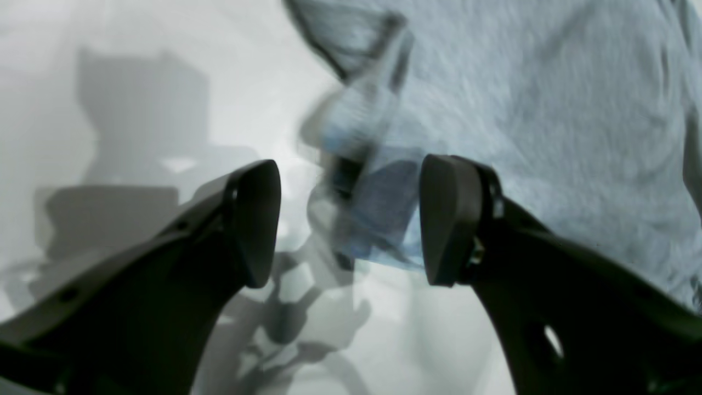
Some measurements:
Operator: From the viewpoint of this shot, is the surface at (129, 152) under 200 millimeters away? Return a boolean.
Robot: true
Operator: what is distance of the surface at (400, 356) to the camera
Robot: I'd estimate 168 millimeters.
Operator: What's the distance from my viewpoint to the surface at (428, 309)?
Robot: 174 millimeters or so.
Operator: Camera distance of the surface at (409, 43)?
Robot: 135 millimeters, roughly.
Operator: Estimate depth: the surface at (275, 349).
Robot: Maybe 142 millimeters.
